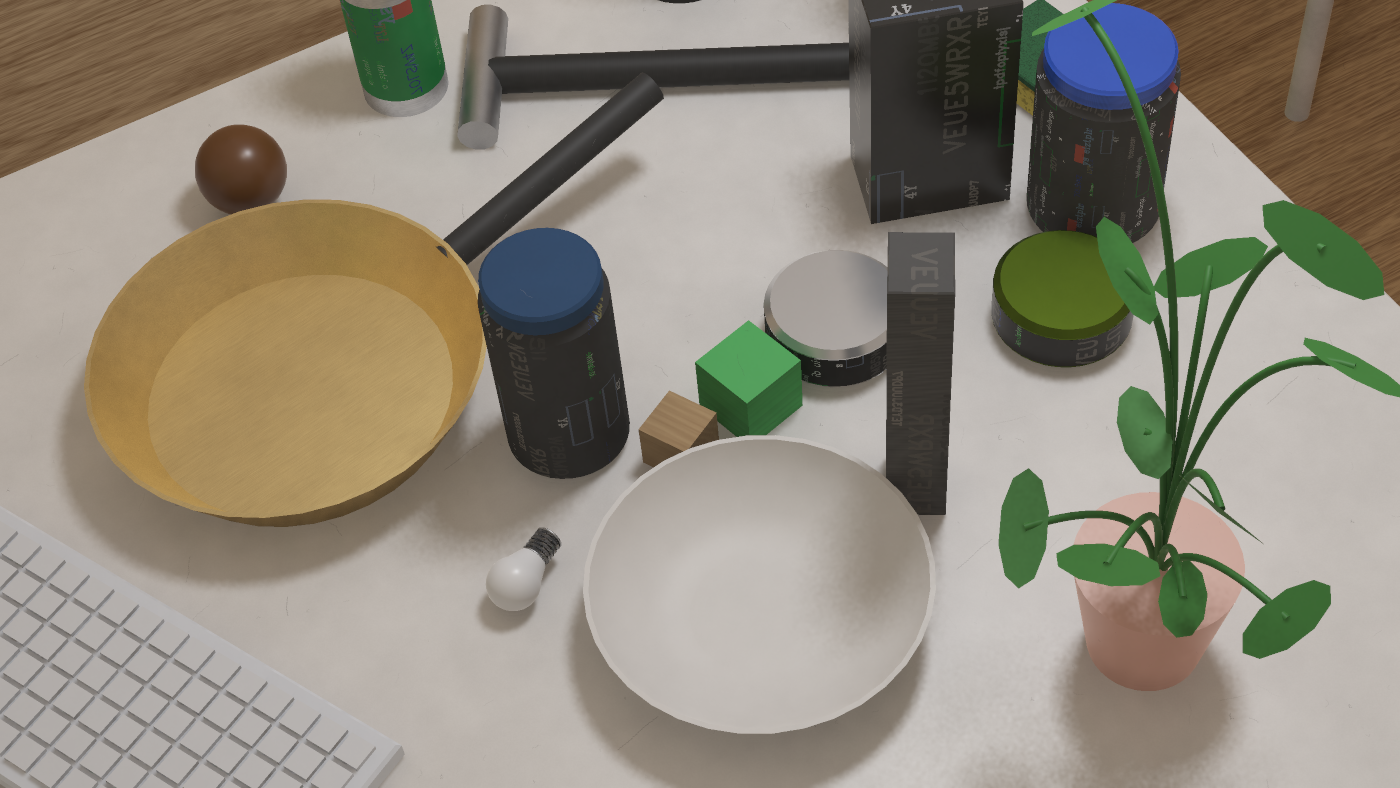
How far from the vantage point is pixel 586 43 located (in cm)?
152.5

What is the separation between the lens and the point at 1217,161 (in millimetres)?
1423

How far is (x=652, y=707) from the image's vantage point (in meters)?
1.209

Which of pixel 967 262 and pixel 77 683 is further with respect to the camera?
pixel 967 262

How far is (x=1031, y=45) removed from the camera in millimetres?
1456

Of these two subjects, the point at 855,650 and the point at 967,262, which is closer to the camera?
the point at 855,650

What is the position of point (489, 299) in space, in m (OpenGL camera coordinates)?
(-0.113, 0.051, -1.196)

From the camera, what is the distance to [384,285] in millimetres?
1398

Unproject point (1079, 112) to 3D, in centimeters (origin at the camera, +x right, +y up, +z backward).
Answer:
(22.0, 16.3, -129.1)

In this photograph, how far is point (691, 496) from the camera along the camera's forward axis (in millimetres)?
1266

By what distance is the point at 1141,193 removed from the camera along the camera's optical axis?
1343mm

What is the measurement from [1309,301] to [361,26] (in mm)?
619

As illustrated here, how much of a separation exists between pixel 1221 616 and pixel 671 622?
300 millimetres

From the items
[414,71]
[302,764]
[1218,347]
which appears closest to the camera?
[1218,347]

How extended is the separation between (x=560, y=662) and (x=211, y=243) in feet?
1.203

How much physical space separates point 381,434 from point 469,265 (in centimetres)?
14.1

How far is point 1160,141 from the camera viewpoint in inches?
51.84

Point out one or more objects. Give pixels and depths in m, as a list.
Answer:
- jar [554, 352]: 1.204 m
- box [919, 365]: 1.163 m
